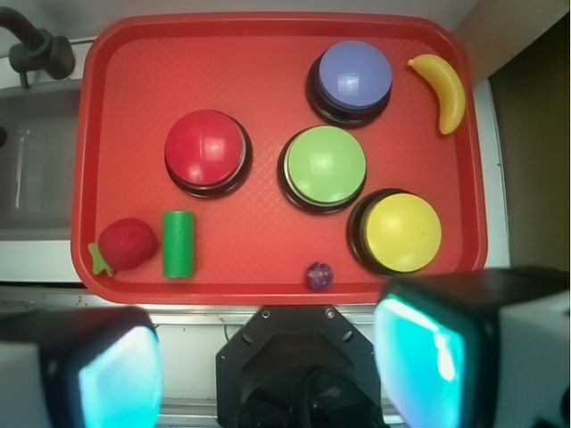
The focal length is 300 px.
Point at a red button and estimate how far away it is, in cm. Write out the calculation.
Position in the image: (205, 149)
Edges: (165, 148), (244, 148)
Size in the image = 244 - 165 = 79 px
True size: about 7.2 cm
Distance from the camera = focal length * true size / size in the image = 300 * 7.2 / 79 = 27.3 cm
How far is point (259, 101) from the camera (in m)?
0.302
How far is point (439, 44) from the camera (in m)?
0.306
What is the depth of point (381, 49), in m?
0.311
